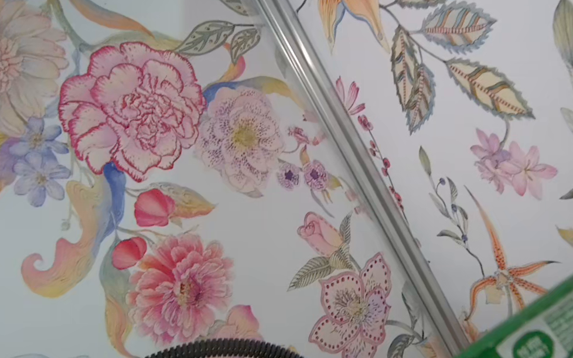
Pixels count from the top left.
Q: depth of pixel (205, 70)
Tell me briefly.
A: In this image, the depth of pixel (205, 70) is roughly 57.3 cm.
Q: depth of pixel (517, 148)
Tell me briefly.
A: In this image, the depth of pixel (517, 148) is roughly 36.9 cm.
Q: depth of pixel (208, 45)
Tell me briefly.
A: In this image, the depth of pixel (208, 45) is roughly 57.8 cm.
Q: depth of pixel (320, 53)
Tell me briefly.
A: In this image, the depth of pixel (320, 53) is roughly 58.6 cm.
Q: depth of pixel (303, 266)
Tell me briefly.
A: In this image, the depth of pixel (303, 266) is roughly 56.9 cm.
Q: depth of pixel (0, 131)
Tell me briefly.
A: In this image, the depth of pixel (0, 131) is roughly 49.9 cm.
